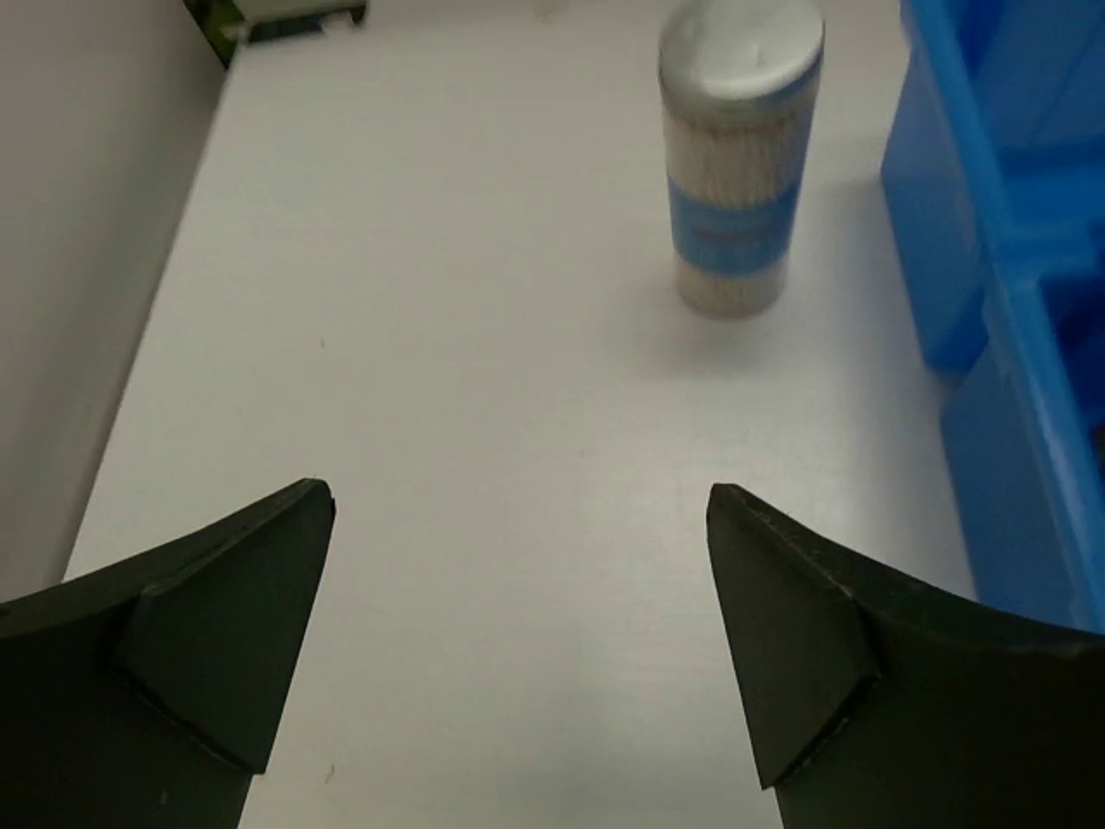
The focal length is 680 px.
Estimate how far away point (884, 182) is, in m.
0.369
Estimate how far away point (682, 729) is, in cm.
29.1
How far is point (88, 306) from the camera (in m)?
0.475
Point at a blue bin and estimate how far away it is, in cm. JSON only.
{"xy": [1038, 69], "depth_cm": 31.8}
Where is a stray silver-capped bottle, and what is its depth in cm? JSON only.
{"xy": [738, 59], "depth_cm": 23.9}
